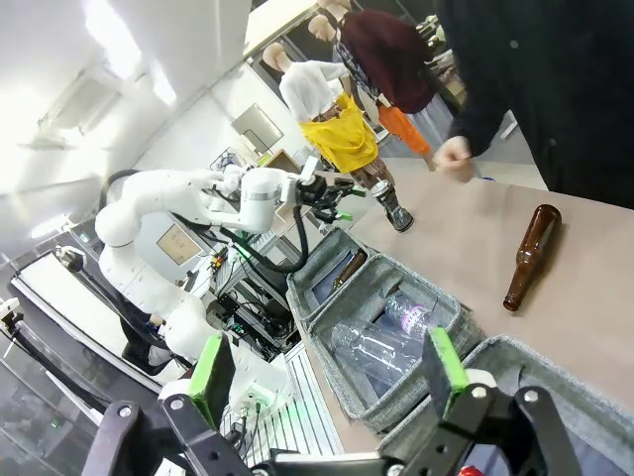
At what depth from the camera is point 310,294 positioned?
3.319 ft

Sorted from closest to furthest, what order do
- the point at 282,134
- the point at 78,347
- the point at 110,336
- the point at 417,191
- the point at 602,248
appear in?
1. the point at 602,248
2. the point at 417,191
3. the point at 78,347
4. the point at 110,336
5. the point at 282,134

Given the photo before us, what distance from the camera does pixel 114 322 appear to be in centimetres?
378.3

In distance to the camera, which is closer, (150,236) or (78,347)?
(78,347)

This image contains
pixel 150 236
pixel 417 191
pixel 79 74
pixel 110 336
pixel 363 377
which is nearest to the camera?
pixel 363 377

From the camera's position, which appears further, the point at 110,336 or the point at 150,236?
the point at 150,236

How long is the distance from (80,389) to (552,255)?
0.835 m

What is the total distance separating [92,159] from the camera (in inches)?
142.18

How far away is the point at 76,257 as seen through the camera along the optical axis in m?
2.044

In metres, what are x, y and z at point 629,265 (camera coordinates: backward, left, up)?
(-0.365, -0.434, -0.027)

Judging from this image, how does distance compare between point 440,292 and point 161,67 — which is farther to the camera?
point 161,67

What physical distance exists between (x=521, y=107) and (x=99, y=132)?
391.9 cm

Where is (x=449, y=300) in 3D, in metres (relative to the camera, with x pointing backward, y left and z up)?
(-0.481, -0.186, -0.078)

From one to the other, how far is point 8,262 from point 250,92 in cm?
429.8

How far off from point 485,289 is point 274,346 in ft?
7.221

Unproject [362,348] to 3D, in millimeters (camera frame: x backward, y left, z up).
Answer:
(-662, -85, -195)

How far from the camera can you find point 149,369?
2.969 m

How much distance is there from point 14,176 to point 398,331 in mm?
3303

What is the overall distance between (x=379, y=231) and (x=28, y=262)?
4383 mm

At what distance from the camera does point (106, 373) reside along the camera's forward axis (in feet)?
10.895

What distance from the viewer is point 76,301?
3.487m

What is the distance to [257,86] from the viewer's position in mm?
5383

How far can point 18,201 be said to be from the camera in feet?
8.653
